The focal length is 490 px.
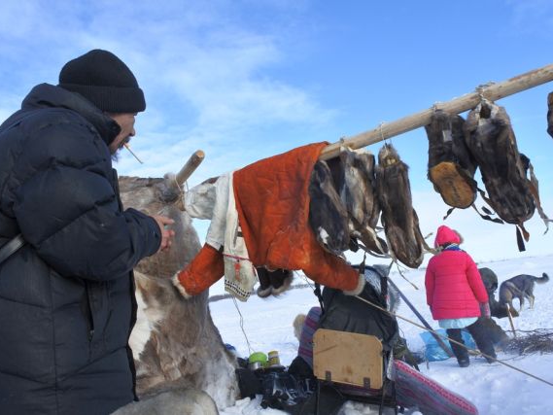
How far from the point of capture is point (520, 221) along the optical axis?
3.08 meters

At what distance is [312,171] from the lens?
364 cm

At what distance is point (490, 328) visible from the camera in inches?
275

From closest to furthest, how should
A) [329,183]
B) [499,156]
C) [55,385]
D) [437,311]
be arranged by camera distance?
1. [55,385]
2. [499,156]
3. [329,183]
4. [437,311]

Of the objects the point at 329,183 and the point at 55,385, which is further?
the point at 329,183

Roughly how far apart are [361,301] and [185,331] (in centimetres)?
165

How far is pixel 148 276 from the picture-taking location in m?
4.50

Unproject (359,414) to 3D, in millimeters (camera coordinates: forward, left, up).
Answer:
(4035, -677, -1696)

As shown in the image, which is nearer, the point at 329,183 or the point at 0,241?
the point at 0,241

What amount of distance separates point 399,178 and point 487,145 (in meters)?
0.61

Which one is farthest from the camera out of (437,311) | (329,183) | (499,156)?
(437,311)

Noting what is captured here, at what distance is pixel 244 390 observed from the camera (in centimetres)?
490

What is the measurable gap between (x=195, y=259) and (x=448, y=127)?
2442 mm

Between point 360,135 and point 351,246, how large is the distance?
0.84 meters

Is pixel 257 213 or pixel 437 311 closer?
pixel 257 213

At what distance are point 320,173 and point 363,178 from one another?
32cm

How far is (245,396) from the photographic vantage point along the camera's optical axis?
4.89m

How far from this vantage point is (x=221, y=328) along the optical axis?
14.1 meters

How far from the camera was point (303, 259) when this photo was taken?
3.63 m

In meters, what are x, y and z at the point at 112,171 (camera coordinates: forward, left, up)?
(1.79, 0.59, 0.13)

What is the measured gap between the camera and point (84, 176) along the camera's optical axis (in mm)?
1518

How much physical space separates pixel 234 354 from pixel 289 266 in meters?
2.10

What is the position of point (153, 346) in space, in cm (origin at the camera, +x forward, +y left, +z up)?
(422, 105, -118)
